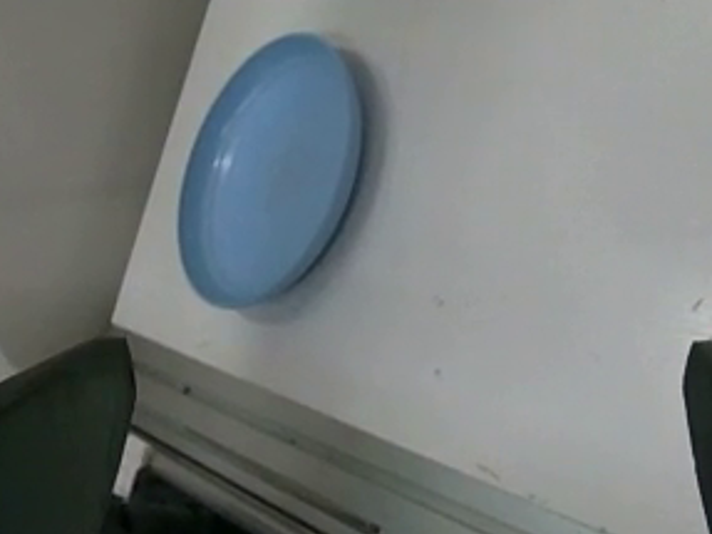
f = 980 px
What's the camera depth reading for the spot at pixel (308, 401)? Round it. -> The camera is separated from the spot at pixel (308, 401) by 61 centimetres.
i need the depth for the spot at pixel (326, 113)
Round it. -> The depth of the spot at pixel (326, 113) is 66 centimetres.
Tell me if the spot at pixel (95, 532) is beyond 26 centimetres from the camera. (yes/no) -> no
